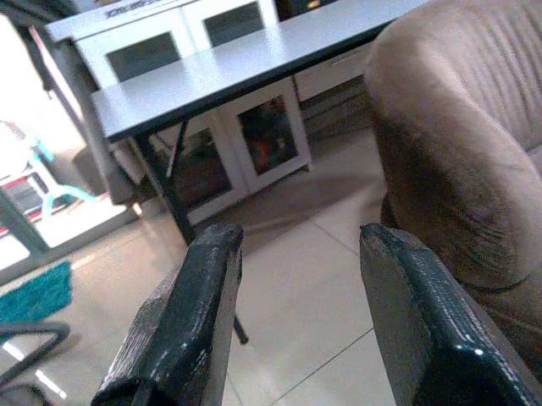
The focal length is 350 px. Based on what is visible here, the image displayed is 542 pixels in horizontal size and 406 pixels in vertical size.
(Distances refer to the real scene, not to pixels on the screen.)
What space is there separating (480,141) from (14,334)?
116.1cm

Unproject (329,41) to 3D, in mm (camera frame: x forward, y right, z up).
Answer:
(748, 124, 352)

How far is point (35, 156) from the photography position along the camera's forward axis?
1471 mm

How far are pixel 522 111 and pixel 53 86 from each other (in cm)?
159.0

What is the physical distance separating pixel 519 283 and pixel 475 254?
0.084 metres

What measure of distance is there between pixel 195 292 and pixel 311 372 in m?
0.903

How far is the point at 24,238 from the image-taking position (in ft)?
5.018

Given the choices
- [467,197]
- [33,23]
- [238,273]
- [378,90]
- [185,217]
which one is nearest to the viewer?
[238,273]

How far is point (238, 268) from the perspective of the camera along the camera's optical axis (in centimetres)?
9.5

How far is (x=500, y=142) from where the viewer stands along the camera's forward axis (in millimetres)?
464

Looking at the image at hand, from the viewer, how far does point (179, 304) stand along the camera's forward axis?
0.064 metres

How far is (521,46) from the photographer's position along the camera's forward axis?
2.349ft

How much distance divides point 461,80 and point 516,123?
0.620 feet

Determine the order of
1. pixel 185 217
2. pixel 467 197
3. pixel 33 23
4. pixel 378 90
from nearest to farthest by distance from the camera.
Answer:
pixel 467 197 < pixel 378 90 < pixel 185 217 < pixel 33 23

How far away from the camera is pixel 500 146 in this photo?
1.512ft

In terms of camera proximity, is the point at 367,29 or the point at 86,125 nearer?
the point at 367,29

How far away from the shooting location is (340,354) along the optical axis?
87.8 cm

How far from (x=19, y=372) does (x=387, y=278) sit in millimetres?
1420

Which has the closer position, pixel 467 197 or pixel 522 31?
pixel 467 197

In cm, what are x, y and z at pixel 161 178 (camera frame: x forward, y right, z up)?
(68.6, -22.2, 5.1)

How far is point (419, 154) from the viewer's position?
519mm

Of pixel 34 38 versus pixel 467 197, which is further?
pixel 34 38

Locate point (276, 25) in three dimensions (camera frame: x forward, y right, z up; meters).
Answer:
(1.192, 0.012, 0.617)
